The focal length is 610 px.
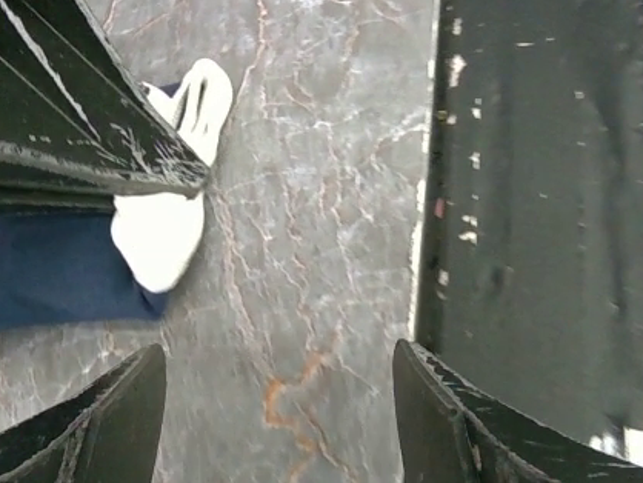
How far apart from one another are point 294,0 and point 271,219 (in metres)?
0.091

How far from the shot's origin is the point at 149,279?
0.183m

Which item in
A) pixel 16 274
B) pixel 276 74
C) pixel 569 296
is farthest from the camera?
pixel 276 74

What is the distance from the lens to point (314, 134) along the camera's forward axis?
0.210 m

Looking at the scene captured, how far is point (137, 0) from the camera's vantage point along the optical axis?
0.843 feet

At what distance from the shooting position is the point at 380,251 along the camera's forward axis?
7.38 inches

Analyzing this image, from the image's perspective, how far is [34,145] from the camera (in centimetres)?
14.9

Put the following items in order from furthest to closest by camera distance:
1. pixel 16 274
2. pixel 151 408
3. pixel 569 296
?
pixel 16 274 > pixel 569 296 > pixel 151 408

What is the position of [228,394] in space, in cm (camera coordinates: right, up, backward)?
(-2.9, -4.7, -18.1)

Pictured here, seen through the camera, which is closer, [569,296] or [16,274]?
[569,296]

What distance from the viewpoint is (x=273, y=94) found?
0.723 ft

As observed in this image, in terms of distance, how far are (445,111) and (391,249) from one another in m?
0.050

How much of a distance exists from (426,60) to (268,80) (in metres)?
0.056

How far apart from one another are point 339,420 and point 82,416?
9.1cm

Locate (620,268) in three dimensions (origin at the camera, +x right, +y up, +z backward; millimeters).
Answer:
(81, -7, -167)

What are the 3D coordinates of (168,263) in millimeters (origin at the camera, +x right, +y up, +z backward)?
(-48, -7, -186)

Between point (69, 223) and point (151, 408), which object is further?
point (69, 223)

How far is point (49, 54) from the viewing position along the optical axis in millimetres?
161

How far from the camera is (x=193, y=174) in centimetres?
19.2

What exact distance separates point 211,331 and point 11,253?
0.073 m

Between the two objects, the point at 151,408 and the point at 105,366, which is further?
the point at 105,366

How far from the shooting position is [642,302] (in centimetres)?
16.2

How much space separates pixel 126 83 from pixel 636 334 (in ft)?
0.519
